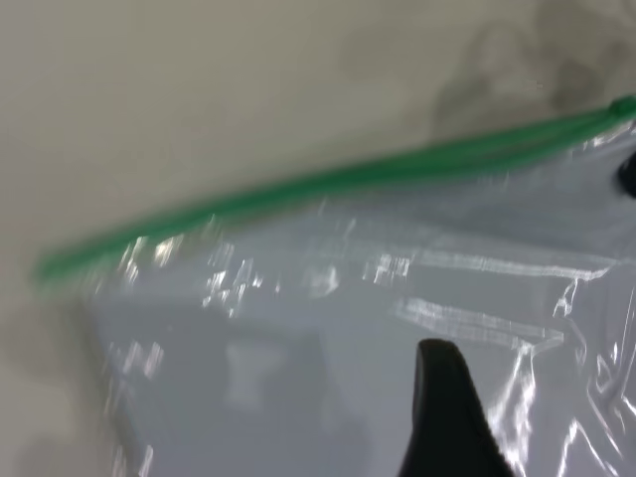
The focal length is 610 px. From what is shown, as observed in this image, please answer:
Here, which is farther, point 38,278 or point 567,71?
point 567,71

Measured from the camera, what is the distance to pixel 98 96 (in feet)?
0.950

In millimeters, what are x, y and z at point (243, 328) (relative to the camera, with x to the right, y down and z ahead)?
(-39, 40, 291)

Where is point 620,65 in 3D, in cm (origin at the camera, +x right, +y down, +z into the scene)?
(18.5, -11.3, 38.5)

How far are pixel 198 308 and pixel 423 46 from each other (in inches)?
7.48

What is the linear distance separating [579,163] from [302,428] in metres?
0.213

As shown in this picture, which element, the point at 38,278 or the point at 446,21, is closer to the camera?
the point at 38,278

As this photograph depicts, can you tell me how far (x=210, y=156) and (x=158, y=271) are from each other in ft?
0.200

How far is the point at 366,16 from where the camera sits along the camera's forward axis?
13.11 inches

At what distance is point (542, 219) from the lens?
338 millimetres

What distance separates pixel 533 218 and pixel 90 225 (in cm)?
22.9

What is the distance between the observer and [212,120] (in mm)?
299

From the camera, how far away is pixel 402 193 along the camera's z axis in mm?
322

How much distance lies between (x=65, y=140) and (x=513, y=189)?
0.757 feet

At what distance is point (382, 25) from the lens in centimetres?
33.5

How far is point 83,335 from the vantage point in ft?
0.899

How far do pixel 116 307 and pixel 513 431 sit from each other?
21.2cm

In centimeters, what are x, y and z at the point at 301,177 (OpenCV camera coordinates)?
(-1.2, -3.5, 30.7)

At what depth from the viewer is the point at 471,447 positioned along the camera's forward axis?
8.6cm

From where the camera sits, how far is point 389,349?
0.310 meters
